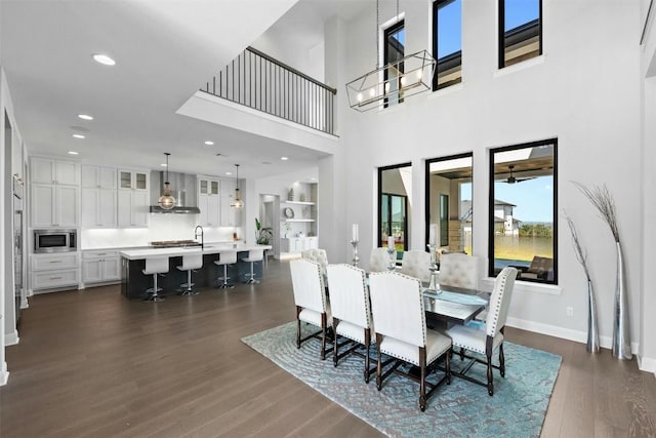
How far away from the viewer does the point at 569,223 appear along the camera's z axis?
3.57 meters

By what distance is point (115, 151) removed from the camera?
5.62 m

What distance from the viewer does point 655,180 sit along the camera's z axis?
9.05ft

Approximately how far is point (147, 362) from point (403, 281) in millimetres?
2737

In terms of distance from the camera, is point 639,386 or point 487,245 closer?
point 639,386

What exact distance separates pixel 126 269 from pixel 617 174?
752 cm

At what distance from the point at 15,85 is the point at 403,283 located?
4151 millimetres

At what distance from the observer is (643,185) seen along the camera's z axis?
9.59 feet

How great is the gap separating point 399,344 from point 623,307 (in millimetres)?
2597

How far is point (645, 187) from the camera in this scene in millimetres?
2857

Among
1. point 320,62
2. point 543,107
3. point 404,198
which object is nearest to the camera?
point 543,107

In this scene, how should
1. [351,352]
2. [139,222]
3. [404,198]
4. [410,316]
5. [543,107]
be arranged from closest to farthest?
[410,316] → [351,352] → [543,107] → [404,198] → [139,222]

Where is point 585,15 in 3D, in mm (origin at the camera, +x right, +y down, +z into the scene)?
(3027, -2383, 3475)

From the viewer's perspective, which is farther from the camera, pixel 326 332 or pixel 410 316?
pixel 326 332

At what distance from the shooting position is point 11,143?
11.0 feet

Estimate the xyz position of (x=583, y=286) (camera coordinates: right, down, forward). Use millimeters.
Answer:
(3018, 798, 3492)

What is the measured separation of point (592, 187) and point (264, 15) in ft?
12.8

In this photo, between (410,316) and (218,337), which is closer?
(410,316)

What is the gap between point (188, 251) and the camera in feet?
19.2

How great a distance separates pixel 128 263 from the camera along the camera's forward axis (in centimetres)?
553

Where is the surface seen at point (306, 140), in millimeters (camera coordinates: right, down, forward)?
(-376, -1411, 5289)

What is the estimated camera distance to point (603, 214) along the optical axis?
3350 millimetres

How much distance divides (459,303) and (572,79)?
310 centimetres
